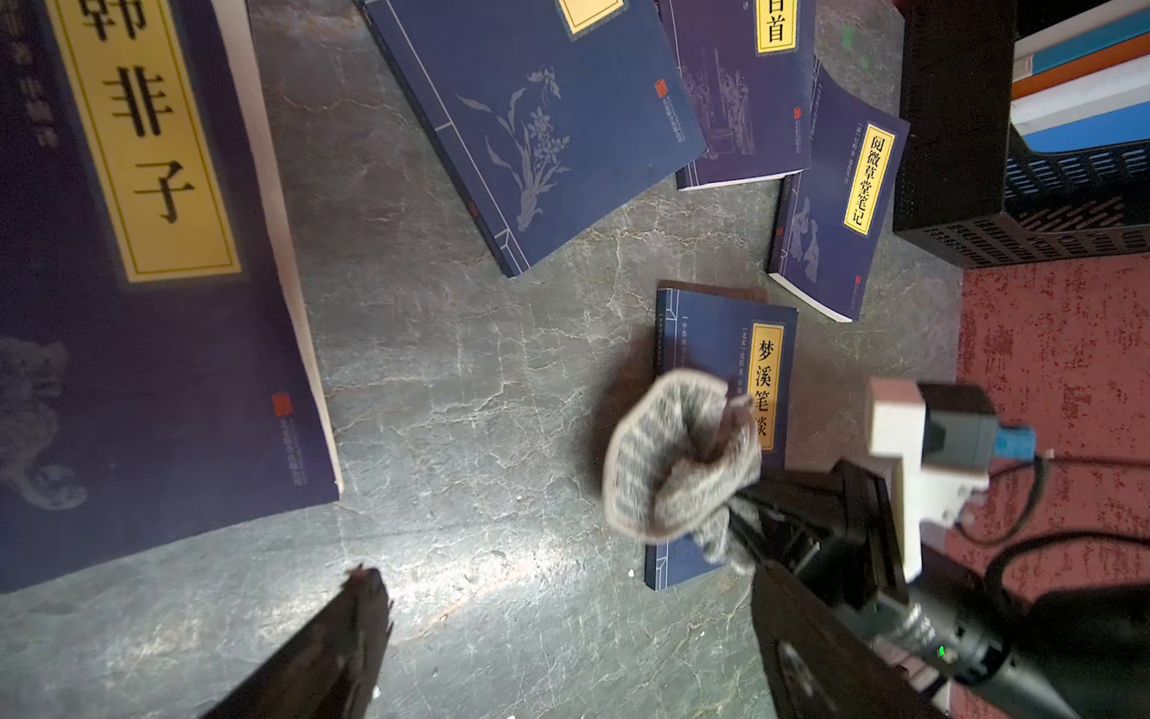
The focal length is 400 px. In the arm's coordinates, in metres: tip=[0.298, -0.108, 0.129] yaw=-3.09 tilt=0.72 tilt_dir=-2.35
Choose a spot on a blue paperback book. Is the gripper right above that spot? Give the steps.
Blue paperback book: pixel (715, 331)
Going straight down, the gripper lands at: (436, 467)
Error right in the image ≈ 0.193 m
Error up in the image ≈ 0.066 m
Image right, in the arm's axes = (cos(yaw), sin(yaw)) = (cos(-3.09), sin(-3.09)) = (-0.999, -0.052)
Image up, in the arm's axes = (-sin(yaw), cos(yaw)) = (0.052, -0.999)
Move = error right × image right + error up × image up = 0.193 × (-0.999, -0.052) + 0.066 × (0.052, -0.999) = (-0.189, -0.076) m
Target = tip + move = (0.298, -0.108) + (-0.189, -0.076) = (0.109, -0.184) m
Distance to move = √((-0.189)² + (-0.076)²) = 0.204 m
Lined up (within 0.02 m)? 0.204 ≥ 0.02, so no
